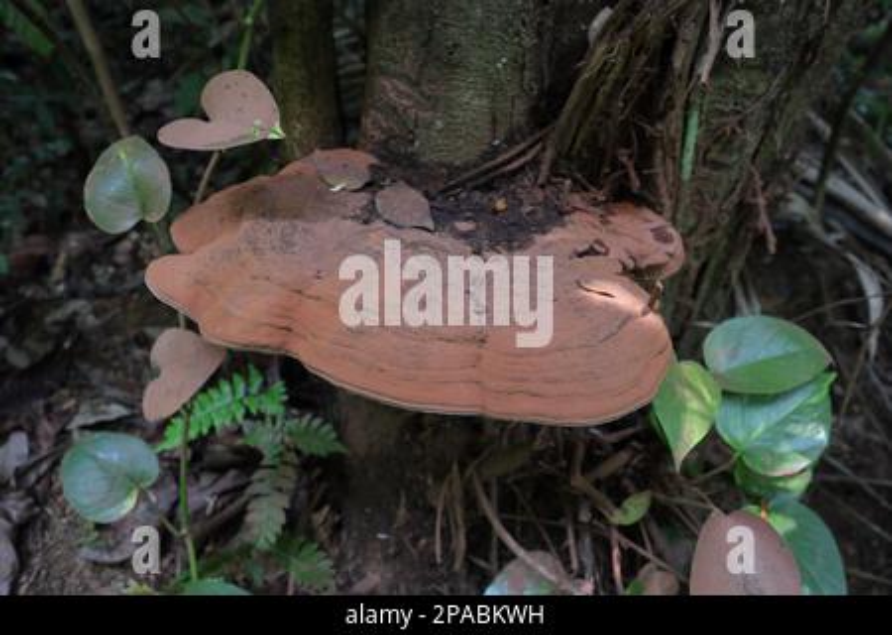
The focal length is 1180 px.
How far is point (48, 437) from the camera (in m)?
0.88
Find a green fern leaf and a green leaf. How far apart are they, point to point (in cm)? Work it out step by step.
Green fern leaf: at (226, 407), depth ≈ 80.1 cm
Green leaf: at (764, 356), depth ≈ 78.3 cm
Difference across the image ≈ 36.1 cm
Depth difference = 80.1 − 78.3 = 1.8 cm
Distance = √(difference across the image² + depth difference²) = √(36.1² + 1.8²) = 36.1 cm
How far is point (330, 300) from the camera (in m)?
0.63
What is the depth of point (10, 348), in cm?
92.0
